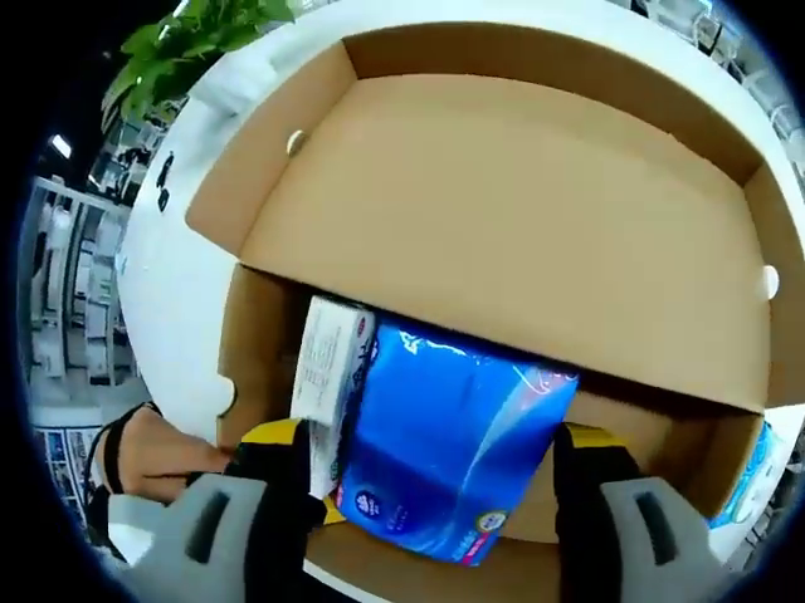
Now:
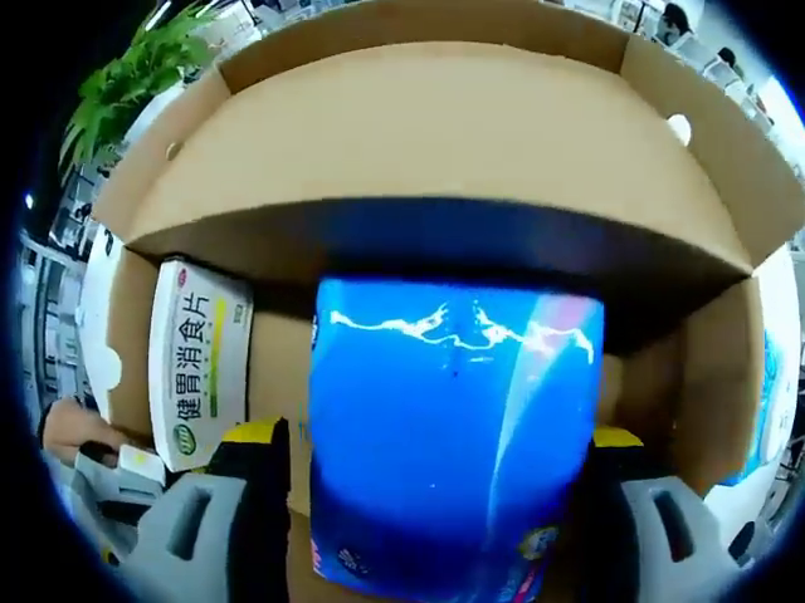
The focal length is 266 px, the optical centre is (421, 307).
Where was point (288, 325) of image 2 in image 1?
hidden
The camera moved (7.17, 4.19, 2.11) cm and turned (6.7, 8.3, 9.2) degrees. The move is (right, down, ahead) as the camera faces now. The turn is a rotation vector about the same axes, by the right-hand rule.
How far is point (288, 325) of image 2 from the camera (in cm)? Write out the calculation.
In image 1: hidden, so can't triangulate
Estimated depth ~ 14.3 cm
